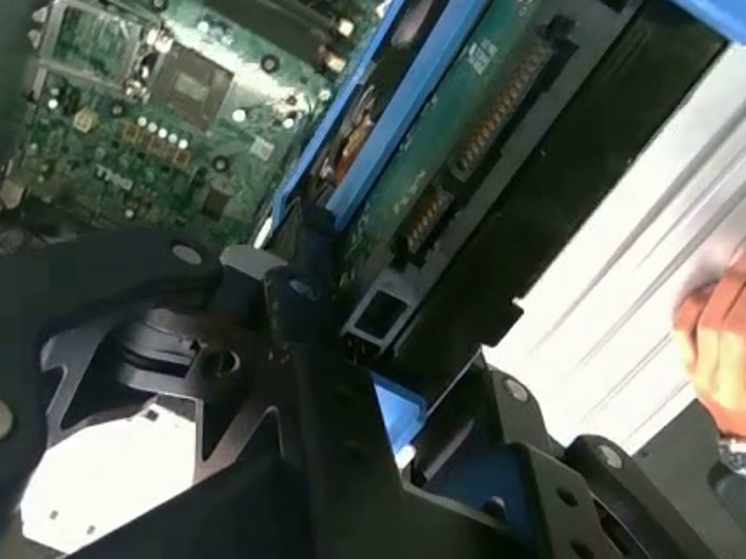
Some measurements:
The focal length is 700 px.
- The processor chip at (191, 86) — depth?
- 17.2 inches
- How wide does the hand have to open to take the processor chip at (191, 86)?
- 1.7 inches
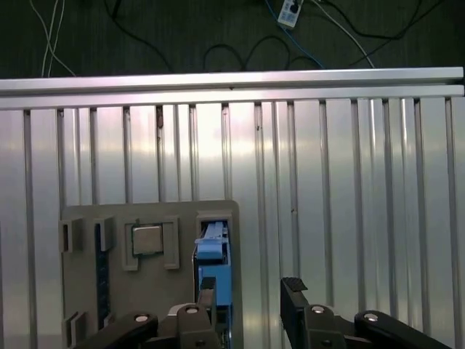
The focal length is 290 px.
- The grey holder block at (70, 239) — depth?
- 12.3 inches
